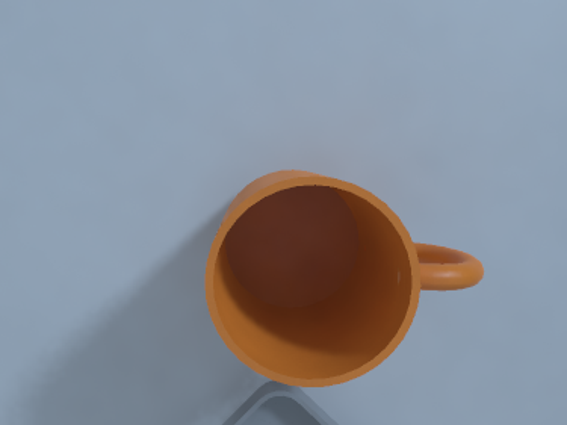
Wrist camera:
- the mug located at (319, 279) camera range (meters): 0.338
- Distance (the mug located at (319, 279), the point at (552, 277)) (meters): 0.120
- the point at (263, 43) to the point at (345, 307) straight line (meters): 0.140
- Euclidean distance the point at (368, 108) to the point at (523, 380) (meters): 0.166
